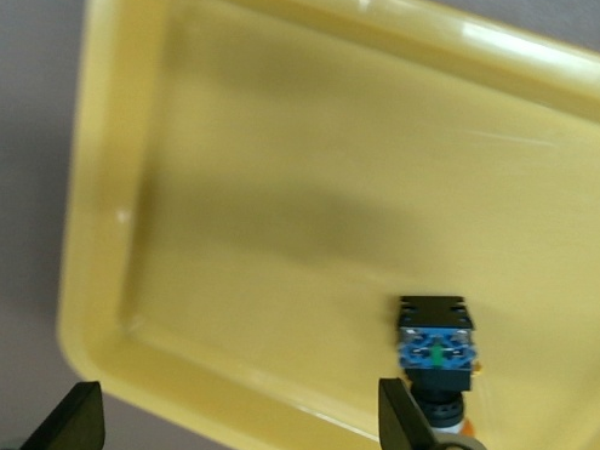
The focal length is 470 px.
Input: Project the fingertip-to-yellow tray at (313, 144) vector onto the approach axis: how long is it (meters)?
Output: 0.078
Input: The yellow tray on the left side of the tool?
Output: No
